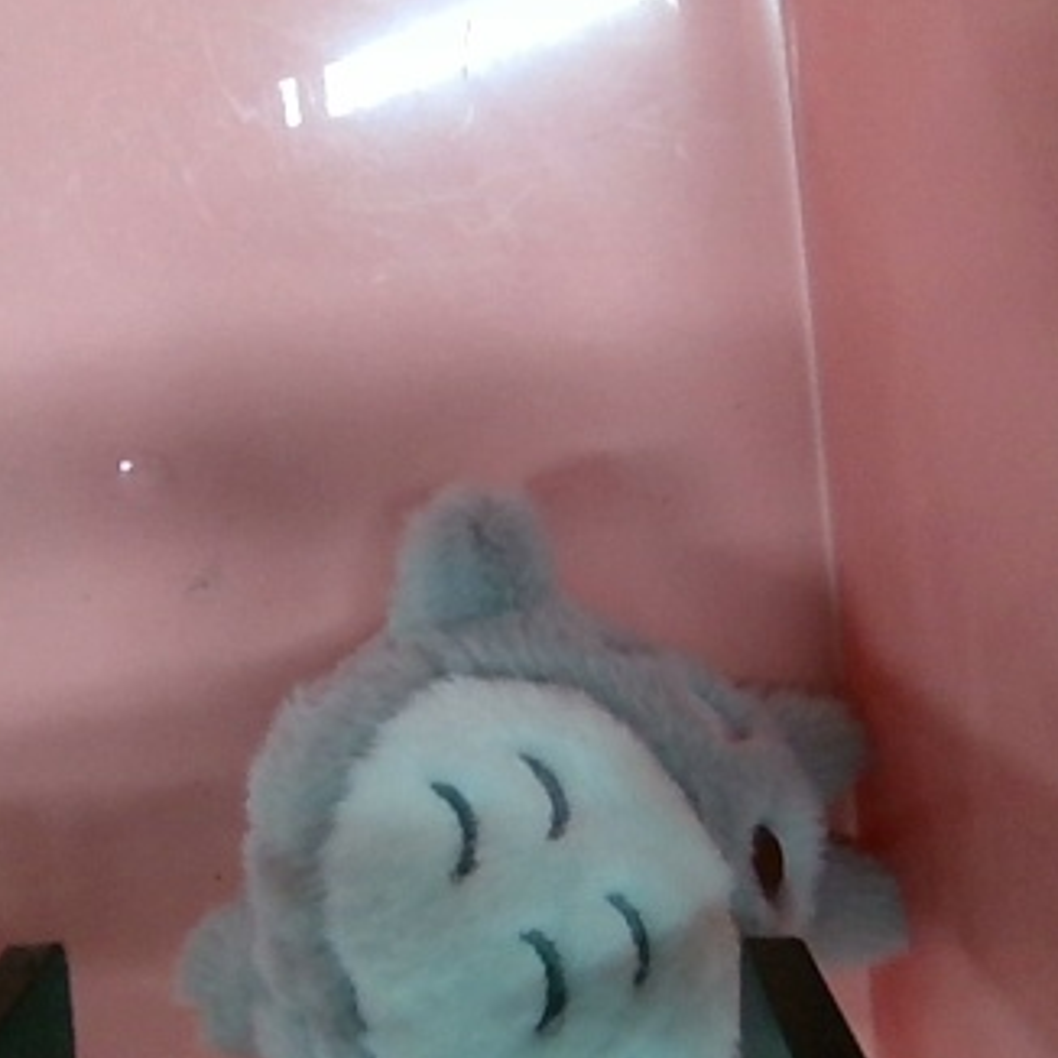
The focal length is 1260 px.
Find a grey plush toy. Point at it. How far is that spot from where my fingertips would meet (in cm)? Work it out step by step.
Where the fingertips would meet: at (405, 975), depth ≈ 16.4 cm
Grey plush toy: at (527, 822), depth ≈ 14.9 cm
Ahead = object depth - fingertip depth = 14.9 - 16.4 = -1.5 cm
Right of the fingertips ≈ 1.6 cm
Down from the fingertips ≈ -2.4 cm
Distance = sqrt(ahead^2 + right^2 + down^2) = sqrt((-1.5)^2 + 1.6^2 + (-2.4)^2) = 3.3 cm
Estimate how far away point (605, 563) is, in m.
0.207
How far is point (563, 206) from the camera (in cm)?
19.3
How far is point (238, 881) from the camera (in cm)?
22.2
